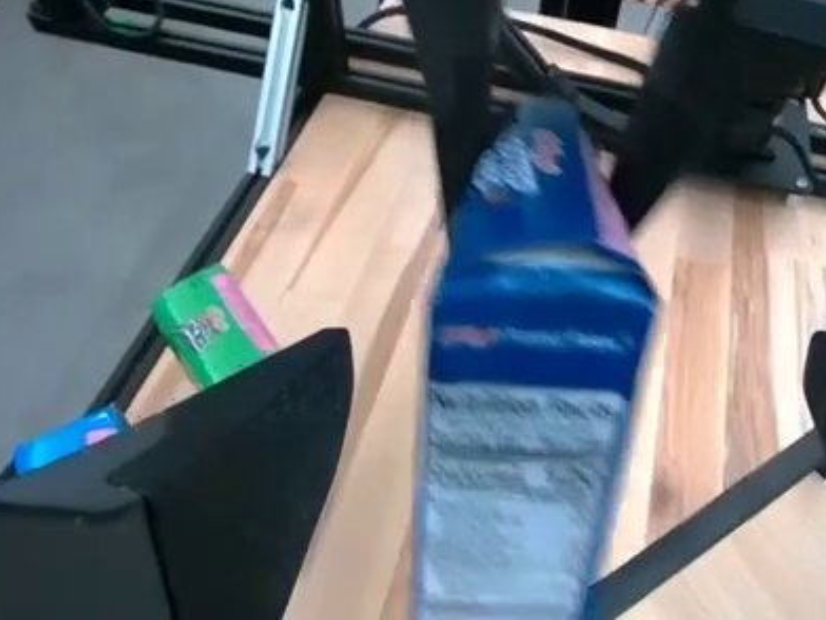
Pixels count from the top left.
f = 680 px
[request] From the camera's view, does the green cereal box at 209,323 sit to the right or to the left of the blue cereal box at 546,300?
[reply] left
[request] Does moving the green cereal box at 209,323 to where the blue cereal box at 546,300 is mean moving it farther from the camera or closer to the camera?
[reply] closer
